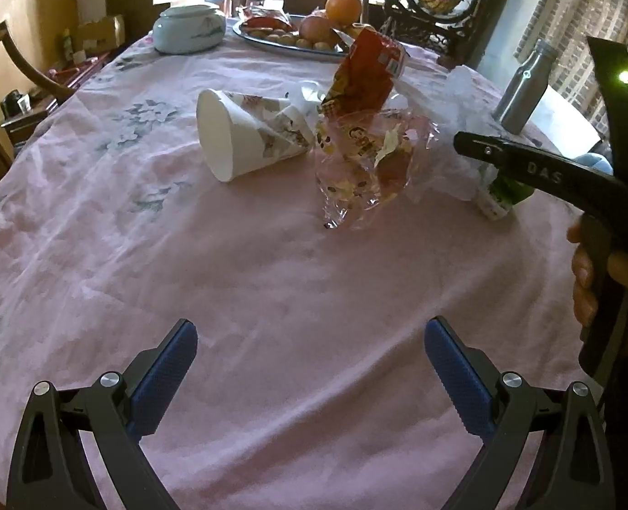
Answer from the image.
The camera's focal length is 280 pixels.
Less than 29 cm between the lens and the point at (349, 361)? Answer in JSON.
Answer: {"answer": true}
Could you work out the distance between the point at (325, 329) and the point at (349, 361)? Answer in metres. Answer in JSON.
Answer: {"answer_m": 0.023}
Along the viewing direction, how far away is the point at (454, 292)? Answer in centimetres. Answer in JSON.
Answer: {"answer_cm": 18.3}
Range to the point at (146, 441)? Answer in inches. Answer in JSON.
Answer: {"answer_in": 4.0}
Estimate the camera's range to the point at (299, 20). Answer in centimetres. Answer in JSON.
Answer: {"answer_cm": 46.4}
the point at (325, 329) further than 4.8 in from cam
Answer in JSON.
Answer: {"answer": true}
